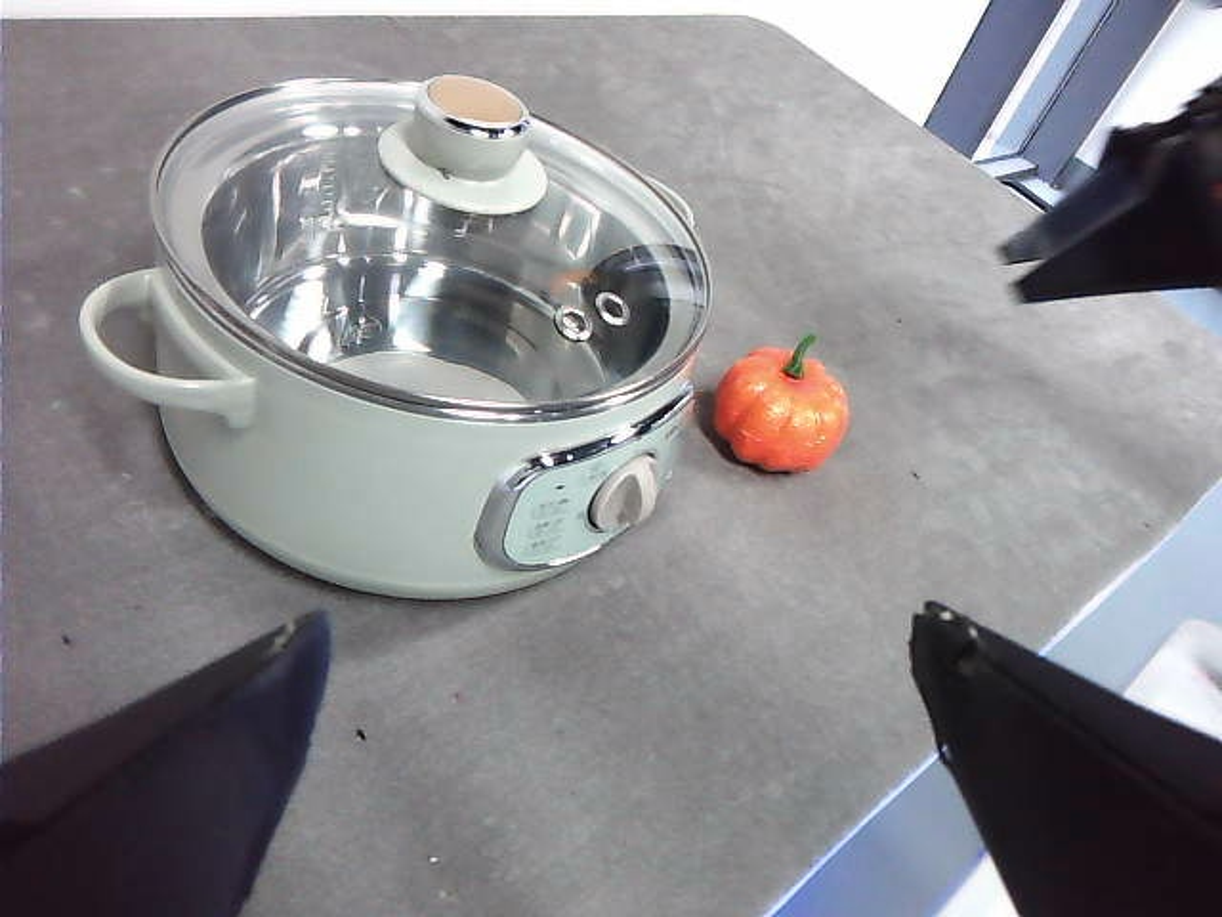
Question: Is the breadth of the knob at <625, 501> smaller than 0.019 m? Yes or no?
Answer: No

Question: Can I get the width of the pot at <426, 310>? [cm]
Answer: 23.9 cm

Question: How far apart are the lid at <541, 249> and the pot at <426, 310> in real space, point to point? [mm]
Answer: 75 mm

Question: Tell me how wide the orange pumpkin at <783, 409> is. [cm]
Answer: 8.0 cm

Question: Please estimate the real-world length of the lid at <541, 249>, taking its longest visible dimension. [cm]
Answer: 24.3 cm

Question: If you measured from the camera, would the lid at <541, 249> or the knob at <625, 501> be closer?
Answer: The knob

